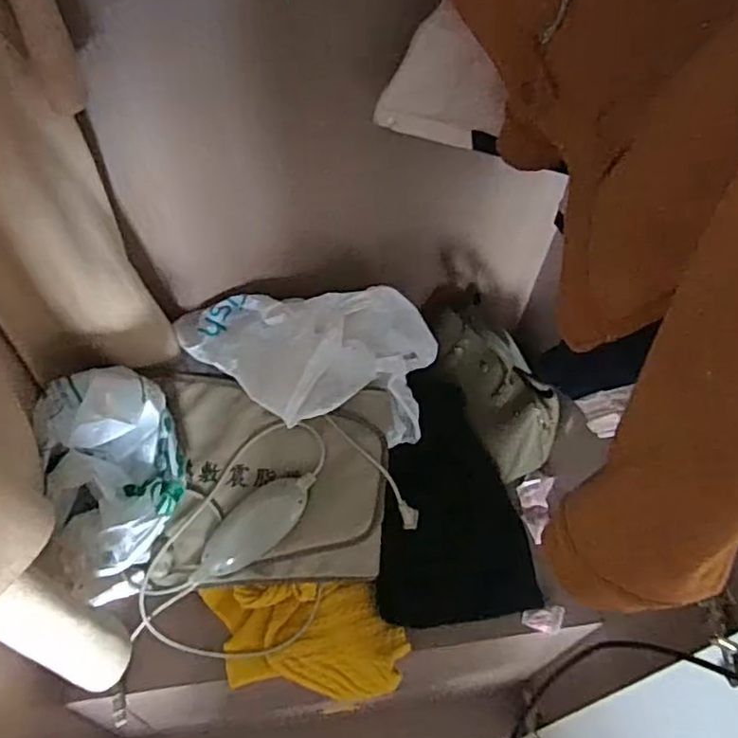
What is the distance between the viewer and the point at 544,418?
0.886 meters

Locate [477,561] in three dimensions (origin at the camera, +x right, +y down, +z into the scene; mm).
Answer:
(175, 309, 1026)

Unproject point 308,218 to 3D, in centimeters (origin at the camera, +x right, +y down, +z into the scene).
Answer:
(-8.3, -20.6, 86.4)

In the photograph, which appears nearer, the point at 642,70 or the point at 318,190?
the point at 642,70

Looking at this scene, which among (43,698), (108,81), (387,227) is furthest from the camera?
(387,227)

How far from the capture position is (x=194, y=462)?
82.8 centimetres

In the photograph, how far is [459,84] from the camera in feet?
2.133

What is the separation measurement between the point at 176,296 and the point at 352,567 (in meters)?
0.442

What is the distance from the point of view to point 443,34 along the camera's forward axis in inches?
23.95

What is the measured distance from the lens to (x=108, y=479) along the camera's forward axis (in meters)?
0.720

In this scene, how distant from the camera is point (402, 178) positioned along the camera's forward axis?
2.757ft

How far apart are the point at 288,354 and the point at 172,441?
7.05 inches

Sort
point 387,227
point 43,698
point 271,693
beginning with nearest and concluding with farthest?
point 43,698 → point 387,227 → point 271,693

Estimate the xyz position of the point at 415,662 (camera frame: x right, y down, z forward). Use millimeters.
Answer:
(78, 497, 1081)

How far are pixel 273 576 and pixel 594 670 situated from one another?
0.570m

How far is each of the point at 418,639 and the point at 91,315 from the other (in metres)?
0.742

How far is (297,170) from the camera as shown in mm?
812

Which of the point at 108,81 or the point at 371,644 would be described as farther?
the point at 371,644

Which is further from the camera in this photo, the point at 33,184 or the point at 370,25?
the point at 370,25

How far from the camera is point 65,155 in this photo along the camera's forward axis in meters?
0.606

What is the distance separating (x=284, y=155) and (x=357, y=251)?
17.6 cm

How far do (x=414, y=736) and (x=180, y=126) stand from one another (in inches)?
39.80

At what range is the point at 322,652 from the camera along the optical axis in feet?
2.635
